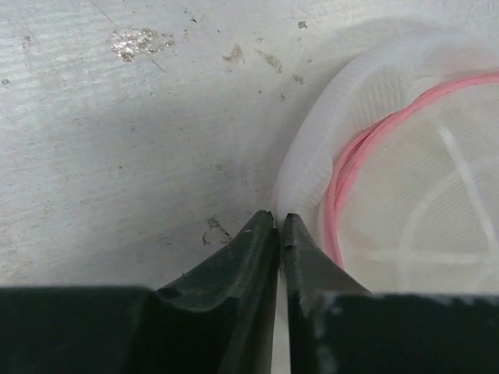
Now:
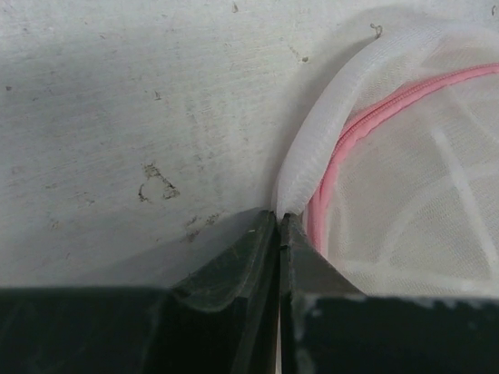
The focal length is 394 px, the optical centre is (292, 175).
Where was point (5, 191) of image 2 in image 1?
[114, 235]
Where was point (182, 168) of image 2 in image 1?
[236, 220]
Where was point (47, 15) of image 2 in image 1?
[146, 118]
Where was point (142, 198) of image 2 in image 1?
[205, 242]
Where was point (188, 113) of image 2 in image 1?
[242, 179]
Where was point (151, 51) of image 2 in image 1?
[216, 135]
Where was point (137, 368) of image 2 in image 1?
on the gripper
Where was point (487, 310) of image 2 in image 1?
on the gripper
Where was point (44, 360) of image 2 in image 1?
on the gripper
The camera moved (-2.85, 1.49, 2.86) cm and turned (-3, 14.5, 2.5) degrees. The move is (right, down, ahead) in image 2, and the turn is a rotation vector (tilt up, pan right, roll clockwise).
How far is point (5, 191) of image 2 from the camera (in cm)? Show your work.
Same point in image 1: (114, 235)
Lens distortion: small
Without the rotation = (114, 235) rotated by (3, -14.5, -2.5) degrees = (-20, 233)
Disparity in y = 233 - 191 = 42 px
Pixels from centre = 233 - 175 = 58 px
Depth = (focal length * move down - pixels from centre * move ahead) / disparity = (394 * 1.49 - 58 * 2.86) / 42 = (587.06 - 165.88) / 42 = 421.18 / 42 = 10.0 cm
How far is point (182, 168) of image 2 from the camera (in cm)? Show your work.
Same point in image 1: (236, 220)
Lens distortion: small
Without the rotation = (236, 220) rotated by (3, -14.5, -2.5) degrees = (130, 206)
Disparity in x = 130 - 182 = -52 px
Pixels from centre = 130 - 292 = -162 px
Depth = (focal length * move right - pixels from centre * move ahead) / disparity = (394 * (-2.85) - (-162) * 2.86) / (-52) = (-1122.9 - (-463.32)) / (-52) = -659.58 / (-52) = 12.7 cm
